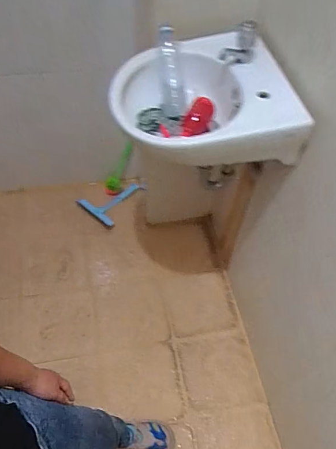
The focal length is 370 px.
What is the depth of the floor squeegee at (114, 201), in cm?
180.7
